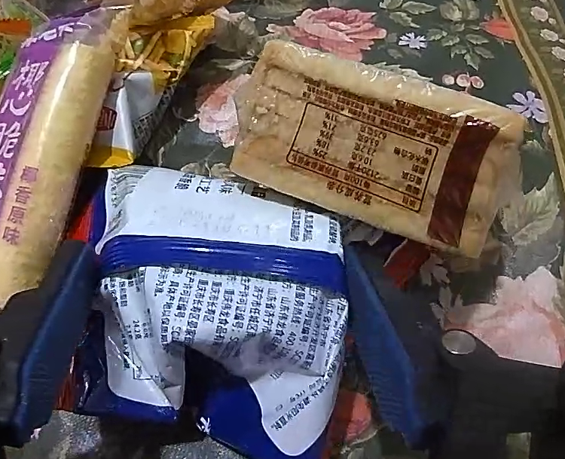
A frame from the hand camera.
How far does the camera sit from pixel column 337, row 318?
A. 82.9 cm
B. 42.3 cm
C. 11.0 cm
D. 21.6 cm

C.

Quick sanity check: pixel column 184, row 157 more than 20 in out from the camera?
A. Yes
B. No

B.

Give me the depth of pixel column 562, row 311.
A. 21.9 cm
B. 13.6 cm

B.

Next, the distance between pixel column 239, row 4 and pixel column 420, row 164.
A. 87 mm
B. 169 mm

B.

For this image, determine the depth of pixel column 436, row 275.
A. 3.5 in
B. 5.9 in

B.

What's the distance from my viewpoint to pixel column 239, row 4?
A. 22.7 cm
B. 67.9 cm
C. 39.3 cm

A.

